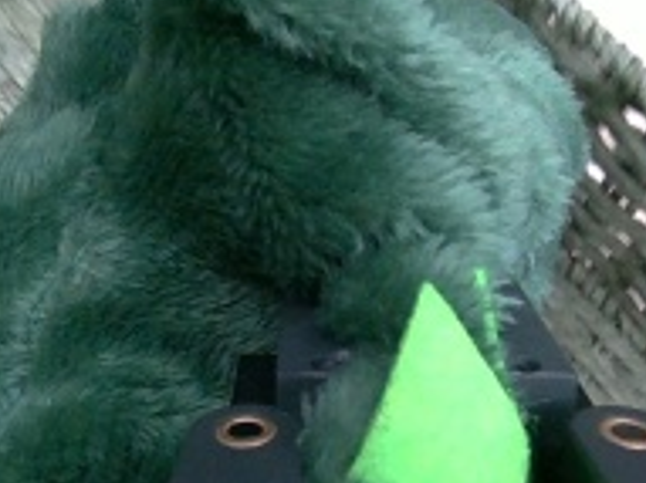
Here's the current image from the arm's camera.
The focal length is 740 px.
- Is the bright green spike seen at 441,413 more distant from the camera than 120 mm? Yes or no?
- No
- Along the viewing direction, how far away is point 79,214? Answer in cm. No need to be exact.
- 10 cm
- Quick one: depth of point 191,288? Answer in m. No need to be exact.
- 0.10 m
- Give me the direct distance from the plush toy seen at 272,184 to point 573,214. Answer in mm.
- 103 mm
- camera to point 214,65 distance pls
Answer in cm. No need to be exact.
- 9 cm
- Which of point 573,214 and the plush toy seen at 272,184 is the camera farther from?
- Point 573,214
